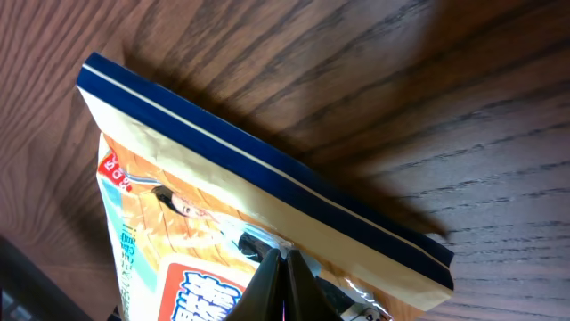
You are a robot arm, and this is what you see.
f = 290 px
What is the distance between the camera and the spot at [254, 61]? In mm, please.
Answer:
89 millimeters
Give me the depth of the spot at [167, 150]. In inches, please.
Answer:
3.7 inches
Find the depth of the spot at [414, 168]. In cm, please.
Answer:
8.5 centimeters
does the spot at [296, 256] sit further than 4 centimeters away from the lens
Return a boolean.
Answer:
true
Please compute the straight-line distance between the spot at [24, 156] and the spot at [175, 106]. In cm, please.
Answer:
20.3 centimeters
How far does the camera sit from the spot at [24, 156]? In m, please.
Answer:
0.218 meters
